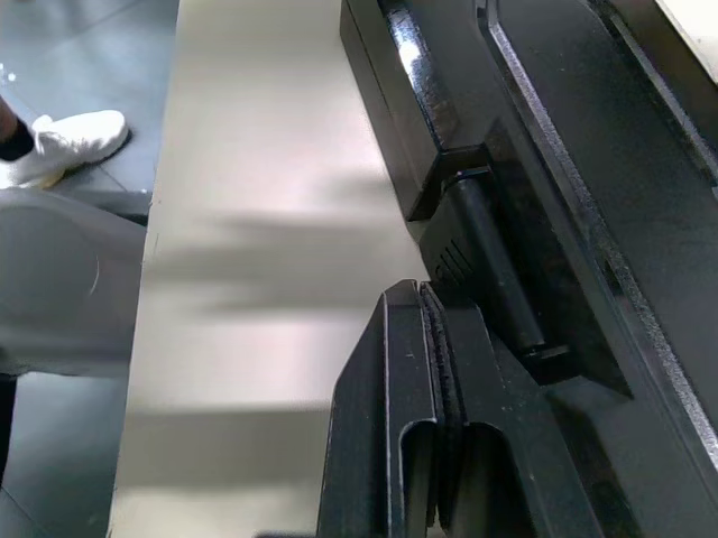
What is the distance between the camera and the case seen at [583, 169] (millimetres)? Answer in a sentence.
The range from the camera to the case seen at [583, 169] is 80 millimetres.
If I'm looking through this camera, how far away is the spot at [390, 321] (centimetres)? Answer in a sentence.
The spot at [390, 321] sits 7.5 centimetres from the camera.
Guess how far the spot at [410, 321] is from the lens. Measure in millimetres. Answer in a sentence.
Along the camera's viewing axis, the spot at [410, 321] is 74 millimetres out.
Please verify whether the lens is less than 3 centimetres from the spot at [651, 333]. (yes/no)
no
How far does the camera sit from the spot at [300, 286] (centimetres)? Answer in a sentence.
The spot at [300, 286] appears at a camera distance of 11.3 centimetres.
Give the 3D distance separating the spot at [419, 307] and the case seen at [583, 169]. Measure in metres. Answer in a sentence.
The Euclidean distance from the spot at [419, 307] to the case seen at [583, 169] measures 0.039 metres.
